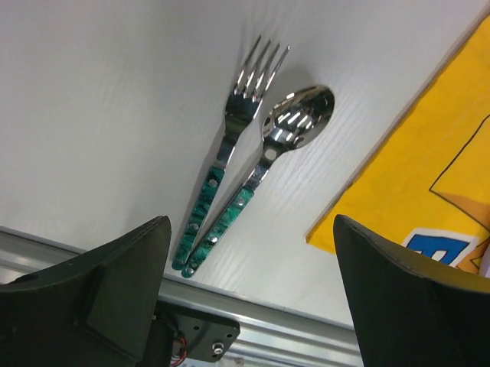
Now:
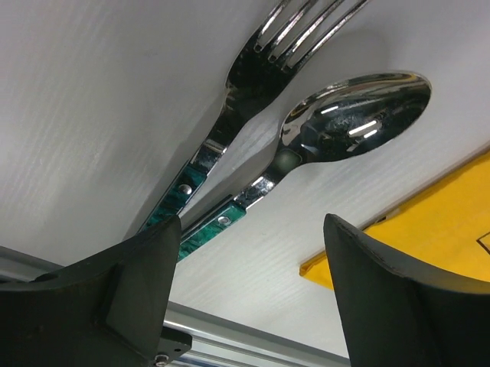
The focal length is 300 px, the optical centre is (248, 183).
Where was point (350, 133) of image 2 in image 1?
[300, 128]
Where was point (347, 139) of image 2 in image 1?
[300, 133]
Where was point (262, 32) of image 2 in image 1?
[238, 83]
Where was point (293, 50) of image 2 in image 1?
[257, 88]
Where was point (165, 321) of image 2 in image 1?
[216, 304]
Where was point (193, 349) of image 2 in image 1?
[242, 334]
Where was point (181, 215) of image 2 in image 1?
[213, 206]
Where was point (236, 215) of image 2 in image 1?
[248, 197]
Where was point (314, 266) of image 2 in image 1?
[314, 233]
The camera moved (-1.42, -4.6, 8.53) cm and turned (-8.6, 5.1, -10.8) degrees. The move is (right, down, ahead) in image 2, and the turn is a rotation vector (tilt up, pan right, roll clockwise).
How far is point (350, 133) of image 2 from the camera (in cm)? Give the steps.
Same point in image 1: (300, 128)
Lens distortion: small
Corrected for the turn = (300, 128) rotated by (8.6, -5.1, 10.8) degrees = (288, 90)
Parallax in x = 288 − 350 = -62 px
Pixels from centre = 288 − 248 = 40 px
Depth = (focal length × move right − pixels from centre × move ahead) ÷ parallax = (300 × (-1.42) − 40 × 8.53) ÷ (-62) = (-426 − 341.2) ÷ (-62) = -767.2 ÷ (-62) = 12.4 cm
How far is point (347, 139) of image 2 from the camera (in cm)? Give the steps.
Same point in image 1: (300, 133)
Lens distortion: small
Corrected for the turn = (300, 133) rotated by (8.6, -5.1, 10.8) degrees = (287, 95)
Parallax in x = 287 − 347 = -60 px
Pixels from centre = 287 − 248 = 39 px
Depth = (focal length × move right − pixels from centre × move ahead) ÷ parallax = (300 × (-1.42) − 39 × 8.53) ÷ (-60) = (-426 − 332.67) ÷ (-60) = -758.67 ÷ (-60) = 12.6 cm
